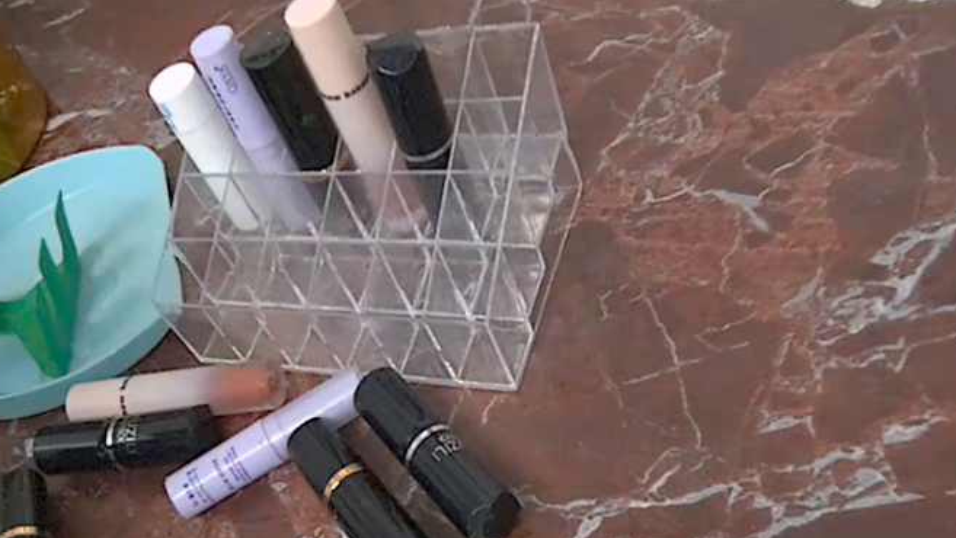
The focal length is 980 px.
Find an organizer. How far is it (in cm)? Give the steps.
Pixel: (419, 292)
Opposite edges: (176, 180), (572, 212)
Apparent size = √((572 − 176)² + (212 − 180)²) = 397 px
True size ≈ 16.0 cm
Depth = focal length × true size ÷ apparent size = 980 × 16.0 ÷ 397 = 39.5 cm
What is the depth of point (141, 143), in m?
0.521
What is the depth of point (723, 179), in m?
0.377
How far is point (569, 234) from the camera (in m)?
0.385
